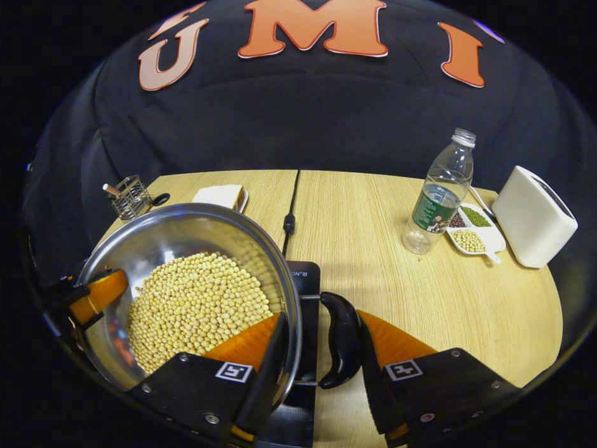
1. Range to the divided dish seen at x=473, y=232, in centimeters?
26.5
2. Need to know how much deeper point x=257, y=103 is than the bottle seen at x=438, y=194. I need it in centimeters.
19.2
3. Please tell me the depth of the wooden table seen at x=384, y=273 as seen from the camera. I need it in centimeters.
25.4
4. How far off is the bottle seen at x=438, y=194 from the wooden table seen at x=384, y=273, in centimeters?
14.0
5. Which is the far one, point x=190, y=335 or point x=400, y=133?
point x=400, y=133
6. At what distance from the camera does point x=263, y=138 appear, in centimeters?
46.2
